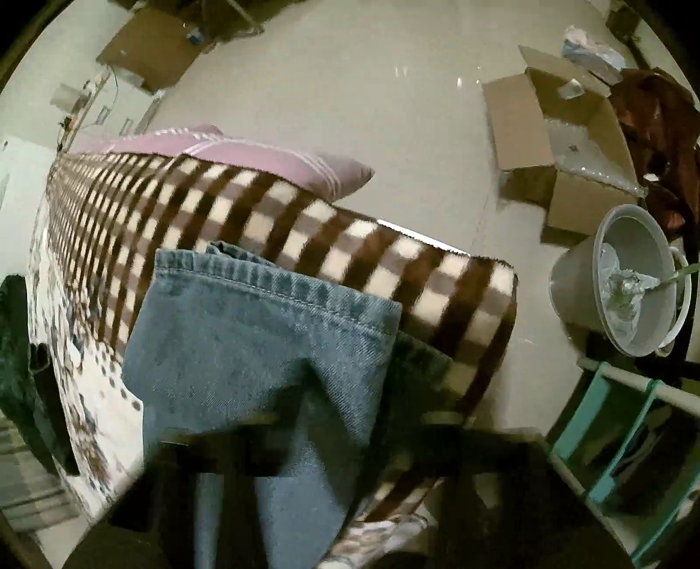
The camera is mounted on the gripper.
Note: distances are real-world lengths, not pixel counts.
> Let me check the distance from point 249,121 to point 385,84. A rough figure will do.
0.70 metres
> Between point 282,373 and point 385,84, which is further from where the shot was taken?
point 385,84
> What depth does the camera see point 217,101 at? A rough figure will do.
1.20 metres
> Can you tell me whether point 249,121 or point 374,79 is closer to the camera?
point 374,79
> please estimate depth for point 404,164
A rough figure will do.
0.87 metres
> Checking: how far is point 404,164 from point 217,101? A rough figure will do.
1.32 metres
> How much distance separates the camera from point 302,109? A rough figure will do.
1.00 metres
